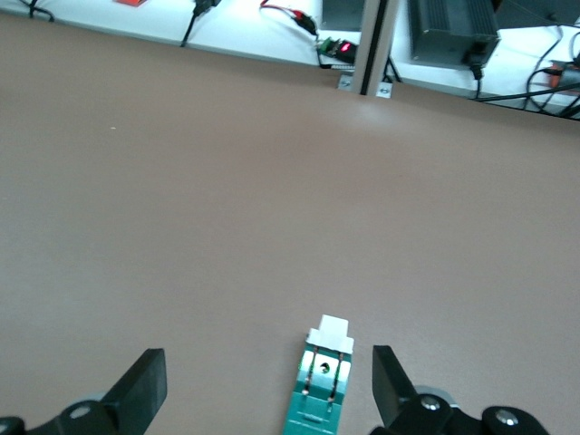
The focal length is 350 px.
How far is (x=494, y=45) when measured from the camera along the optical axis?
1.697 feet

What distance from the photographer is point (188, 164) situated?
1.474ft

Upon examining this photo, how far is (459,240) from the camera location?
0.398m

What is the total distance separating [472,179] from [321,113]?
0.218 m

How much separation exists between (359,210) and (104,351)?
30.5 centimetres

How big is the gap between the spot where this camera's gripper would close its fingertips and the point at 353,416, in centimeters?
19.4

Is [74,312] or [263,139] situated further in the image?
[263,139]

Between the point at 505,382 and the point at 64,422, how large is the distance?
1.176 ft

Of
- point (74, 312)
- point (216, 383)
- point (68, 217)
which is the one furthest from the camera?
point (68, 217)

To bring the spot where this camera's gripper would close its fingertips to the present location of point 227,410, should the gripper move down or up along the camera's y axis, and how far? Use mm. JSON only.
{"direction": "down", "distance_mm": 106}

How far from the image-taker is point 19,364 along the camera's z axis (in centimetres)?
32.9

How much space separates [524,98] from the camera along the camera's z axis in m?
0.521

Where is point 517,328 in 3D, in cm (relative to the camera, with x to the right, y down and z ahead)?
(22.6, 10.7, 34.9)

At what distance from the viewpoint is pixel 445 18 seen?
0.531m

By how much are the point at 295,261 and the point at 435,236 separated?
163mm

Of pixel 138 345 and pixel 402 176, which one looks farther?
pixel 402 176

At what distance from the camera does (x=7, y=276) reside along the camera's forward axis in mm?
371

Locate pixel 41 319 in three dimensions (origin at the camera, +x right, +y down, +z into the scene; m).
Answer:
(-0.253, 0.099, 0.350)

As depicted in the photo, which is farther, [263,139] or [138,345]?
[263,139]

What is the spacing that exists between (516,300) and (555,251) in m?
0.085

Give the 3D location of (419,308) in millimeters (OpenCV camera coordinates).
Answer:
(130, 89, 359)

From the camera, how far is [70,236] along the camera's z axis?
1.302 feet

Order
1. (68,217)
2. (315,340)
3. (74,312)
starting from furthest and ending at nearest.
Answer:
(68,217)
(74,312)
(315,340)

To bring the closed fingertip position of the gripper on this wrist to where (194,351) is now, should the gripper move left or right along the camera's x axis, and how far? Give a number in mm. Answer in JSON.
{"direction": "left", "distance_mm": 84}

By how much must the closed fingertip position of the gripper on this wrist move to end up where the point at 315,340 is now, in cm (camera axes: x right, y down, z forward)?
(3.0, 3.8, 13.1)

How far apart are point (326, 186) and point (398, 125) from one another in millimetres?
146

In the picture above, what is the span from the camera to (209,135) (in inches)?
18.63
